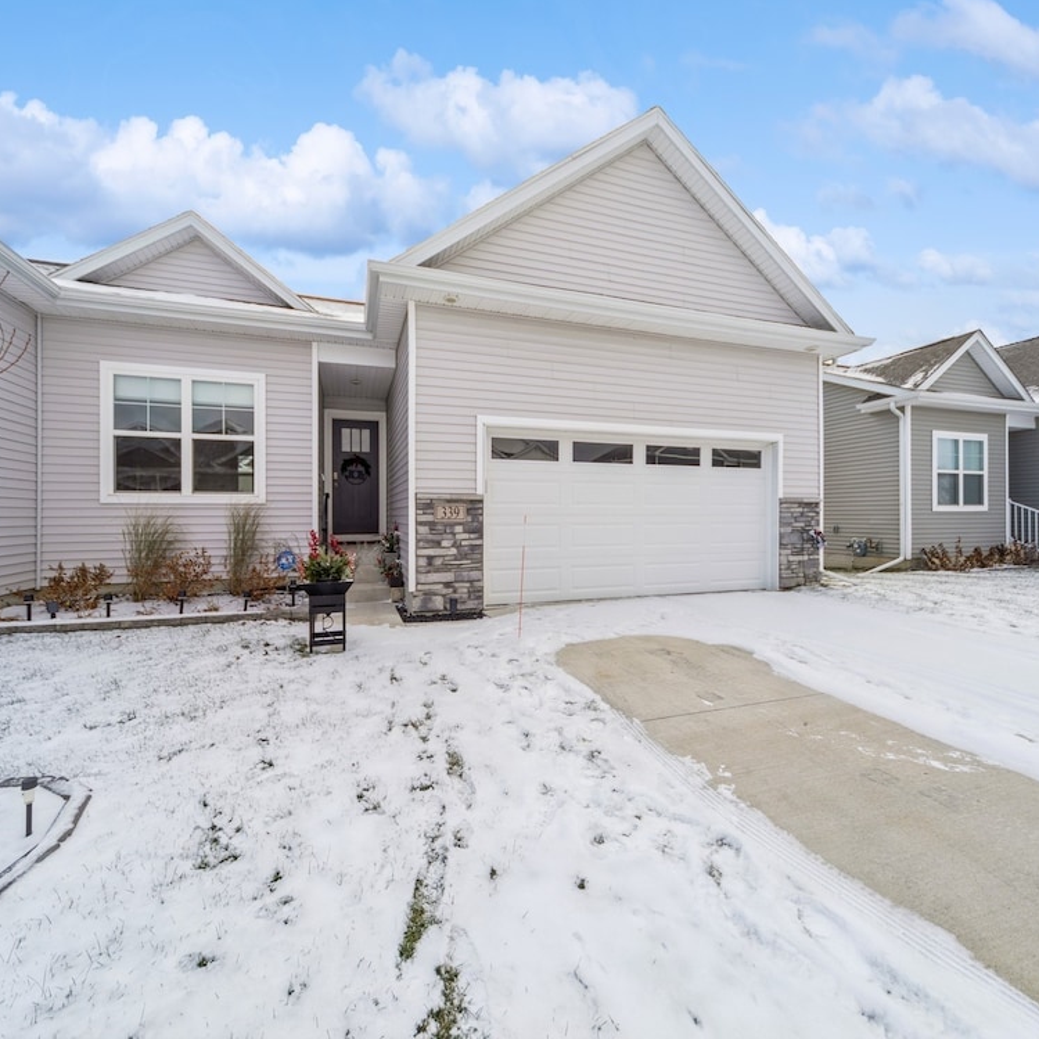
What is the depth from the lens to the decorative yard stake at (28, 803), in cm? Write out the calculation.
Opposite edges: (29, 776), (29, 836)
Real size parallel to the image plane ≈ 23.8 cm
Apparent size = 836 − 776 = 60 px
Focal length ≈ 550 px
Distance from the camera = focal length × real size / apparent size = 550 × 23.8 / 60 = 218.2 cm
